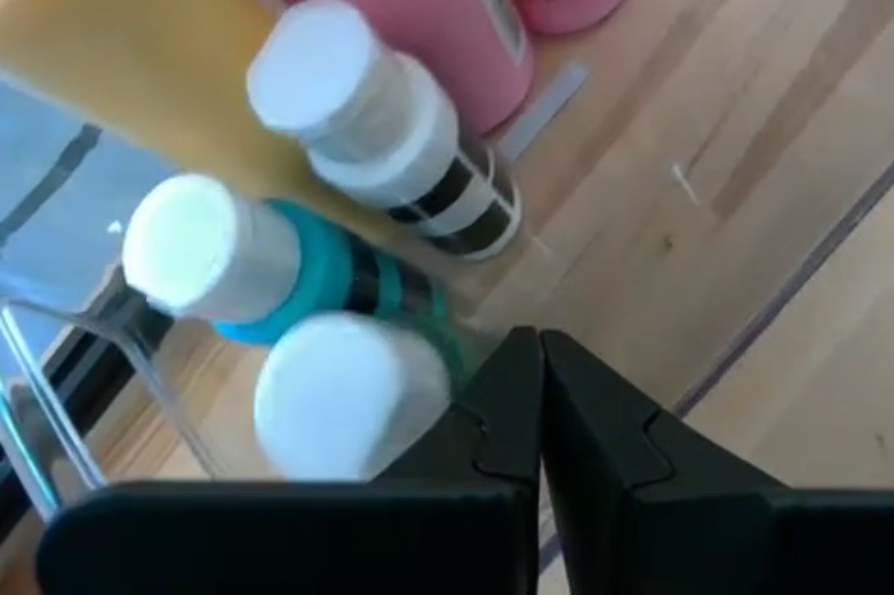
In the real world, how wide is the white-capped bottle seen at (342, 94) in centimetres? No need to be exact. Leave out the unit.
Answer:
3
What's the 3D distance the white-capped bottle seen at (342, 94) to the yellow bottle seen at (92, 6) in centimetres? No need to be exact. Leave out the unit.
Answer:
4
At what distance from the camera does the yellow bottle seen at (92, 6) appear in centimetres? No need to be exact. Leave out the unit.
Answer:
10
